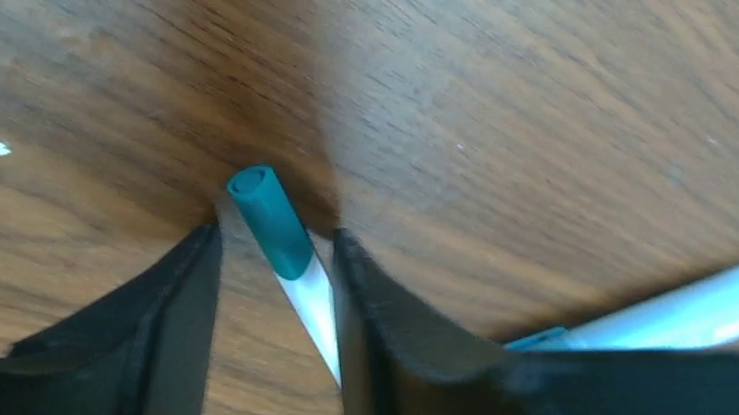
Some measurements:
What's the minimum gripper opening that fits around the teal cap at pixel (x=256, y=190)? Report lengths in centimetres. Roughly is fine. roughly 1 centimetre
